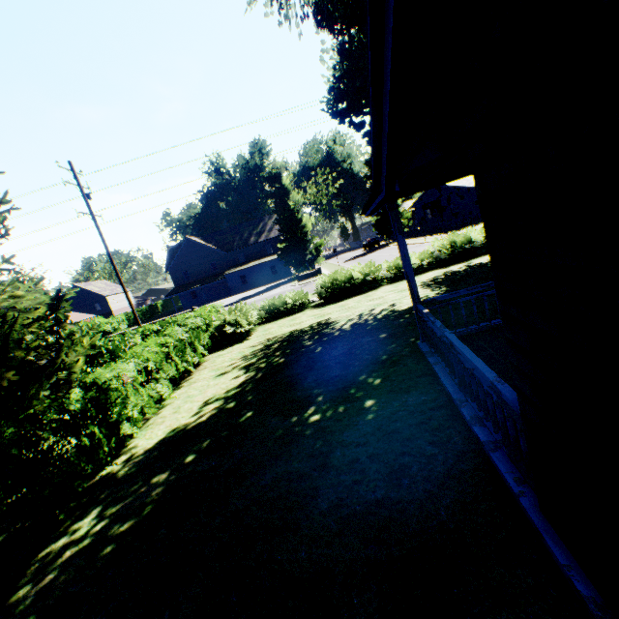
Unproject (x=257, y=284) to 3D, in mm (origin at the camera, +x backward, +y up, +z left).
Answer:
(-49188, 3920, 8224)

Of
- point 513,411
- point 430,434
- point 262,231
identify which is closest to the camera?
point 513,411

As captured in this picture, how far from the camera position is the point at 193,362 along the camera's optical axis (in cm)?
1309

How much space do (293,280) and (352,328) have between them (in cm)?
3019

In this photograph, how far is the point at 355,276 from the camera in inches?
699

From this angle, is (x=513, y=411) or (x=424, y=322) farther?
(x=424, y=322)

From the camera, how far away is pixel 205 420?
24.9 feet

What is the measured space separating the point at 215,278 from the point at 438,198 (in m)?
36.4

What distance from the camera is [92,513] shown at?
5371mm

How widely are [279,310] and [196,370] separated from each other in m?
6.52

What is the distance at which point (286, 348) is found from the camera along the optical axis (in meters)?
11.3

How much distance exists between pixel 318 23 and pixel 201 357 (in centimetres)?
1599

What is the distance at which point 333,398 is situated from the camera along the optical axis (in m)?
6.64

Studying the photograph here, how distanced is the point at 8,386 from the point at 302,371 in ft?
21.4

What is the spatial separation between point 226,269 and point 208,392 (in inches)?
1826

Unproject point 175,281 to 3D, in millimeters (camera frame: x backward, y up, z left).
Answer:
(-53438, 4759, 23128)

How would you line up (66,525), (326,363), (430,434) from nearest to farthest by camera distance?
(430,434), (66,525), (326,363)

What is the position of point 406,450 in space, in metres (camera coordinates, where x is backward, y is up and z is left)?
(-4.50, -2.05, -1.41)

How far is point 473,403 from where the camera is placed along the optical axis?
4.66 m

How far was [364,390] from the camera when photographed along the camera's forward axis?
6594mm

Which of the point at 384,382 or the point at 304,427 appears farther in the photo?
the point at 384,382

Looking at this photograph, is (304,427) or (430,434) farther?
(304,427)

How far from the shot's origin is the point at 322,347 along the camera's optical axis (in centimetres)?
1018
